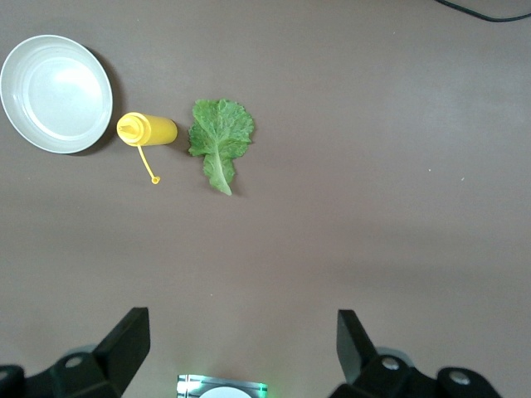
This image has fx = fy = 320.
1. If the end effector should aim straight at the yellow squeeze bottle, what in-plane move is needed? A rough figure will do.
left 166 mm / up 124 mm
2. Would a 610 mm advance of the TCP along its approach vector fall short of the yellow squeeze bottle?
no
